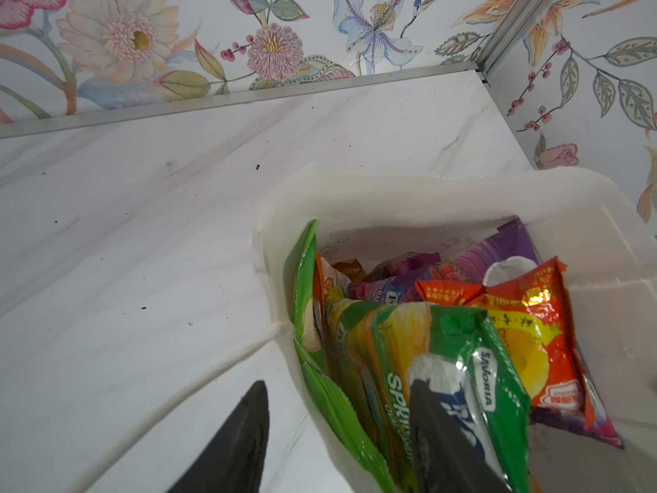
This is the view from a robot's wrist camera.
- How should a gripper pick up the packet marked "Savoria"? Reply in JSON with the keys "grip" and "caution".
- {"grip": "pinch gently near the top edge and lift slowly", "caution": "avoid squeezing hard, as the packet could burst or its contents be crushed"}
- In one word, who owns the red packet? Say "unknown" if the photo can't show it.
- Unknown
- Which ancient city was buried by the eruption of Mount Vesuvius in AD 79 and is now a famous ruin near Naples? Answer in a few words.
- Pompeii
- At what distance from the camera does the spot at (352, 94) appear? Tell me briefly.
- Its depth is about 47.2 centimeters.
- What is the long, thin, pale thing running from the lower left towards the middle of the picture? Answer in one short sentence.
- It looks like a white cord handle.
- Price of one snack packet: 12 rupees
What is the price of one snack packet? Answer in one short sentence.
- One snack packet costs 12 rupees.
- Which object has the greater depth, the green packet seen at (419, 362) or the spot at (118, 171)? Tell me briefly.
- I'd go with the spot at (118, 171).
